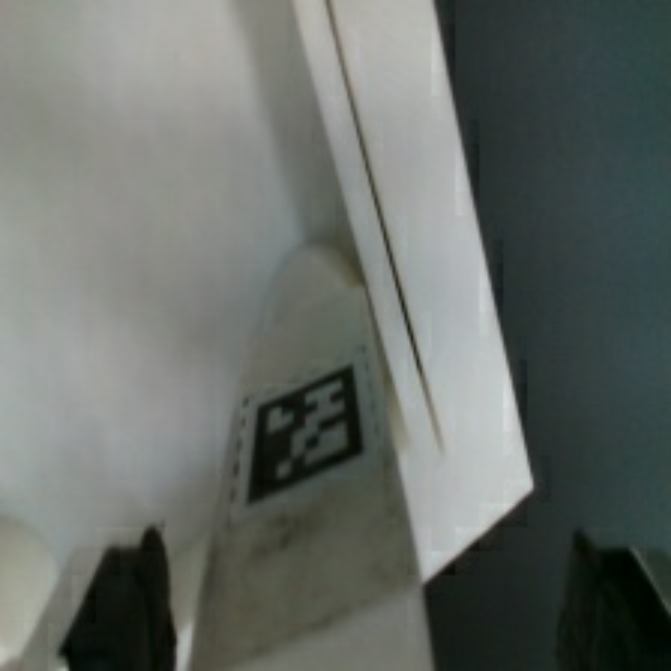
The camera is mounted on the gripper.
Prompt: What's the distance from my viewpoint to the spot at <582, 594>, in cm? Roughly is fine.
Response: 8 cm.

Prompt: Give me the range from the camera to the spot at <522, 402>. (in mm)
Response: Approximately 161 mm.

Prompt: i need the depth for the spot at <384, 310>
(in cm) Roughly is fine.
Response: Maybe 12 cm.

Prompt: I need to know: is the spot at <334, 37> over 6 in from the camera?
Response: No.

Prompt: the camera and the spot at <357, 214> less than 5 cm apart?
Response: No.

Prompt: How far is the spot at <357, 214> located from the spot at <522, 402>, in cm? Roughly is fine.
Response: I get 8 cm.

